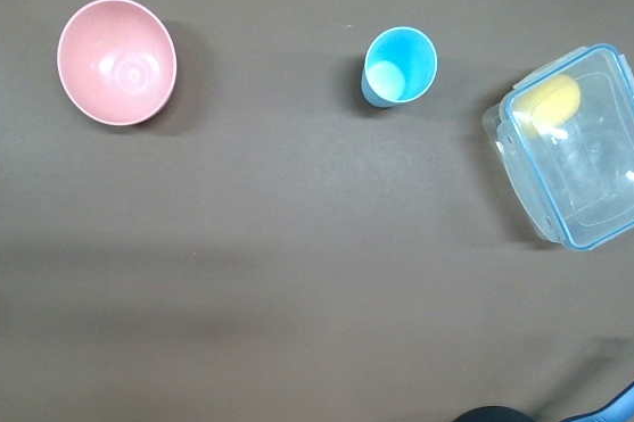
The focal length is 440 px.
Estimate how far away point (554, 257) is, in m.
0.575
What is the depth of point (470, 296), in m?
0.586
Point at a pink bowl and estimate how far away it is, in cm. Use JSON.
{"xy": [116, 60], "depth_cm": 52.5}
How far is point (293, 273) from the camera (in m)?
0.583
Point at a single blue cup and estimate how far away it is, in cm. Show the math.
Position in the image: (401, 65)
Endpoints: (399, 27), (399, 104)
Span in pixels = 104 - 27 = 77 px
Actual span ≈ 9.2 cm
Depth = focal length · actual span / span in pixels = 440 · 9.2 / 77 = 52.6 cm
